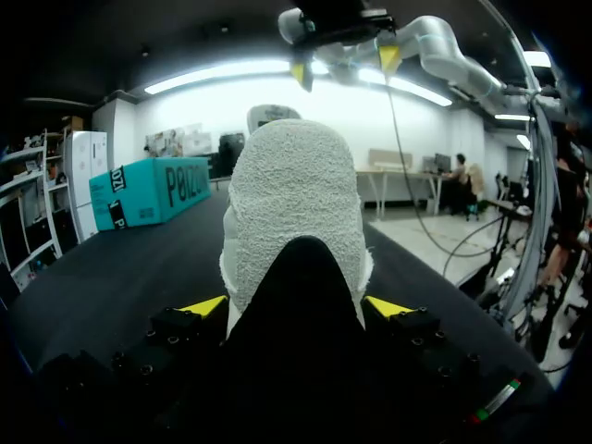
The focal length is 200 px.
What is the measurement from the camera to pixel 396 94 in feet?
9.42

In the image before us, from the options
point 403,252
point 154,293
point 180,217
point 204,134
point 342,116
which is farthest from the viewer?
point 342,116

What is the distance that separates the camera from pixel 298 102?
2.75 metres

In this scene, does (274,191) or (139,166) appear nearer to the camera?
(274,191)

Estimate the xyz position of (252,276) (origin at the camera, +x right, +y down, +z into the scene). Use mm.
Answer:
(-21, 23, 88)

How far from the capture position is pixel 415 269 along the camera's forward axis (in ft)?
0.58

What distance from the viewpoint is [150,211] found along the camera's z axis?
1.197 ft

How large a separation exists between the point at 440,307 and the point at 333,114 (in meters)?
3.44

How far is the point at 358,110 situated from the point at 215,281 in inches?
144.27

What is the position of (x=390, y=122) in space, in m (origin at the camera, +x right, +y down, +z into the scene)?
(1.802, -1.999, 3.047)

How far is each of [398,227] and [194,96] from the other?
12.709 ft

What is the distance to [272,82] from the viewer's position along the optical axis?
8.462ft

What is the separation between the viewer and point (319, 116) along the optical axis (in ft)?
9.41

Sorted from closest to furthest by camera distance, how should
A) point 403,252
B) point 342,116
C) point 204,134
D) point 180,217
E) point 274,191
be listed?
1. point 274,191
2. point 403,252
3. point 180,217
4. point 204,134
5. point 342,116

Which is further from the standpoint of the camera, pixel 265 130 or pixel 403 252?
pixel 403 252

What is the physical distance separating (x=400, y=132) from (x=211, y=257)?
407.1cm

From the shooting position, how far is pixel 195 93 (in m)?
2.43

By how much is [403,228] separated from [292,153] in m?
2.80

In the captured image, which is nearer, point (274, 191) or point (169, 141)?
point (274, 191)

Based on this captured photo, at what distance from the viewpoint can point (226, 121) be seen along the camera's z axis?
2667 millimetres

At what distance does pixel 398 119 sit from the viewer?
119.82 inches

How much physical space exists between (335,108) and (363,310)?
3.51 m

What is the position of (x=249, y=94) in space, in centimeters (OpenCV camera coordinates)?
(-77.2, -215.0, 258.9)
